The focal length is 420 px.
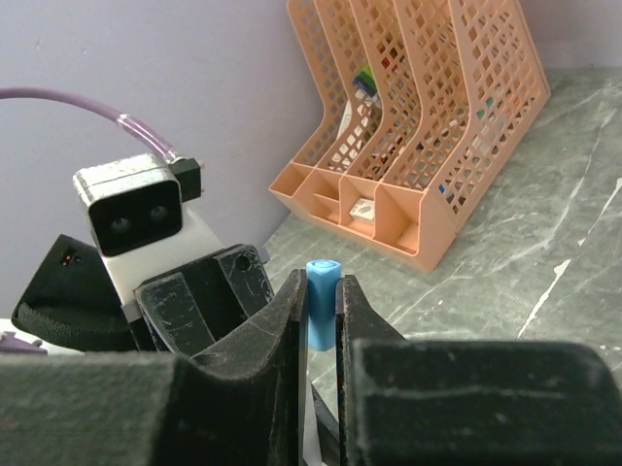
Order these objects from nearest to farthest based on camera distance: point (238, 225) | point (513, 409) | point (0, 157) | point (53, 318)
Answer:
point (513, 409), point (53, 318), point (0, 157), point (238, 225)

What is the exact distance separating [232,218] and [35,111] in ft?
1.094

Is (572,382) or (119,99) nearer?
(572,382)

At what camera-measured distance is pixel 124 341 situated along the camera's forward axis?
26.7 centimetres

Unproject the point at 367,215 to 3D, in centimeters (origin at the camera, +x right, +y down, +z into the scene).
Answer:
(8.3, -2.6, 60.8)

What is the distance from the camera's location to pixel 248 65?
729 mm

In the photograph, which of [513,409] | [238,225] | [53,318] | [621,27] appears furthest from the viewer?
[238,225]

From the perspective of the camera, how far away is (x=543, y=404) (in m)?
0.030

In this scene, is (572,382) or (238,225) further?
(238,225)

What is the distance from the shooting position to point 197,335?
0.201 metres

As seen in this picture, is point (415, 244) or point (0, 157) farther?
point (0, 157)

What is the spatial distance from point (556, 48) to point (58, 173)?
29.42 inches

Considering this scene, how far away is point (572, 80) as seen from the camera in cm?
56.2

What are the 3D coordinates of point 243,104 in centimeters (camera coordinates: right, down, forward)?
(-11.6, -22.4, 74.4)

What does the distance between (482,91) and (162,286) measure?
460 mm

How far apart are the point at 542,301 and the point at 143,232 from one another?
38.0cm

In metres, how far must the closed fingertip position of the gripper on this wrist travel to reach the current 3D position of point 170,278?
0.092

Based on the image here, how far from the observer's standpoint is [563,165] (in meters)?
0.491

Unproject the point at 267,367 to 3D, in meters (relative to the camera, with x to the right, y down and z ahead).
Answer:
(-0.007, 0.022, 0.070)

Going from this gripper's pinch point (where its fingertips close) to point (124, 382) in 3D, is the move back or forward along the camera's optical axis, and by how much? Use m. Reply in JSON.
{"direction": "back", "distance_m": 0.115}

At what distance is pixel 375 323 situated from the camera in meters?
0.094

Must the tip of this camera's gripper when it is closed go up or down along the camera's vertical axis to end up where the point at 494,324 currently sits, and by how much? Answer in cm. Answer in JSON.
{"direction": "down", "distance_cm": 7.9}

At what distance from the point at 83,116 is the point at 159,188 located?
20.60 inches

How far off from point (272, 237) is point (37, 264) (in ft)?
1.224

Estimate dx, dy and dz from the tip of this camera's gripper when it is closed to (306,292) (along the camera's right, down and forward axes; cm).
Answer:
(-0.7, 0.1, -1.7)

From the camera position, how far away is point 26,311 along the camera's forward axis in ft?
0.839

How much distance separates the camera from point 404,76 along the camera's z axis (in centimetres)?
64.0
